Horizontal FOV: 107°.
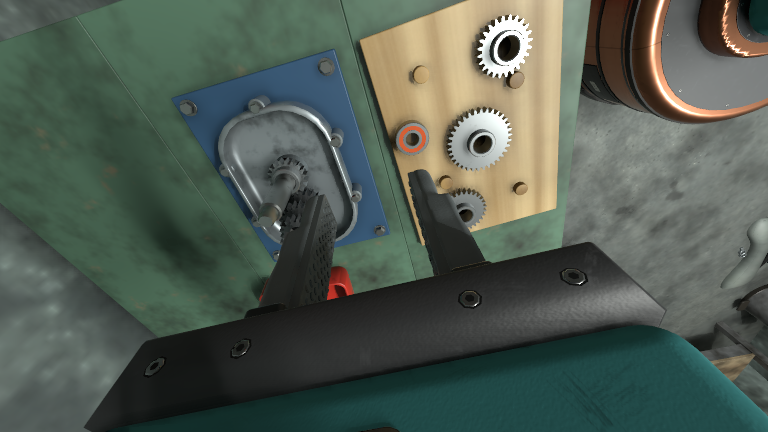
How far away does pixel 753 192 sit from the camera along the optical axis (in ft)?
4.69

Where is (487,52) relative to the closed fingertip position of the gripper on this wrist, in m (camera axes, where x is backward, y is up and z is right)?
(-0.084, 0.126, 0.093)

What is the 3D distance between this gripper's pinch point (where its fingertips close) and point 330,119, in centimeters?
14.6

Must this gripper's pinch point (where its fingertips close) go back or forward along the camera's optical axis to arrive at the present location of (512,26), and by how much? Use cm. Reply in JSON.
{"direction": "forward", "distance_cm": 7.5}

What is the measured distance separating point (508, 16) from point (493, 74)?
0.135 feet

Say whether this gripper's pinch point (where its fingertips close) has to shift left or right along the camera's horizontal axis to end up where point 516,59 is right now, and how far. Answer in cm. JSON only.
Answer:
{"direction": "right", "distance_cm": 11.5}

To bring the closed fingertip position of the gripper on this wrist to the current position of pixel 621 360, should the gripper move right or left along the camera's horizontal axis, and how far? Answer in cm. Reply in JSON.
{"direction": "right", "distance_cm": 4.2}

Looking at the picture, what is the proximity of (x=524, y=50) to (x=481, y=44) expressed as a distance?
0.119ft

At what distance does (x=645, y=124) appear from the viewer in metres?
1.20

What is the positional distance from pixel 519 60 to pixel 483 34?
3.9 centimetres

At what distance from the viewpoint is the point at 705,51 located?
0.65 meters

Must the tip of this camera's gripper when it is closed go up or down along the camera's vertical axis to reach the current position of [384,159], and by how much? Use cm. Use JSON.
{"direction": "up", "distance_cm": 5.0}

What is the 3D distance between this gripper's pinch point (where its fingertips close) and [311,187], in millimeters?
159

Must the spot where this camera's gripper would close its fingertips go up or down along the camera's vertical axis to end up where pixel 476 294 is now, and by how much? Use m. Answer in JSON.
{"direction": "down", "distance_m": 0.025}

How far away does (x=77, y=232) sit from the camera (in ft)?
1.06

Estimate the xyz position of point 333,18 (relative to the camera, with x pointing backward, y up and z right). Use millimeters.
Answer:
(-231, 160, -41)

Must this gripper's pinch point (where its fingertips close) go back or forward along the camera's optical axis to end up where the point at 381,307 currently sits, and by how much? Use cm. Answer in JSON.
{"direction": "back", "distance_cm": 9.0}

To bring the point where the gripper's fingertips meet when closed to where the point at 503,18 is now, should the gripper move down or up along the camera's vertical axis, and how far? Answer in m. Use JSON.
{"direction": "up", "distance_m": 0.146}

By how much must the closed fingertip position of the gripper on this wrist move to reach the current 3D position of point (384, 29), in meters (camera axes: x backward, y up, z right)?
(-0.085, 0.146, 0.008)

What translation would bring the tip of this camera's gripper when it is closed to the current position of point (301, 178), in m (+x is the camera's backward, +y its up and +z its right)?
(-0.115, 0.026, -0.070)
